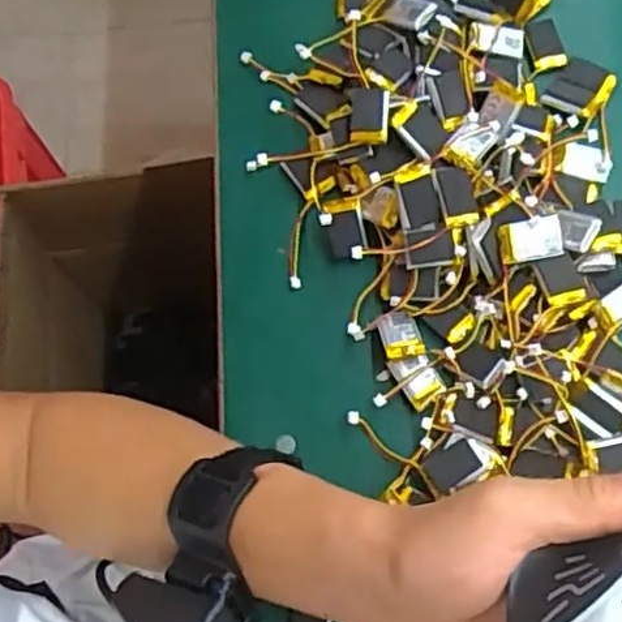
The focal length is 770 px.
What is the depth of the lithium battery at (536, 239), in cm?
40.2
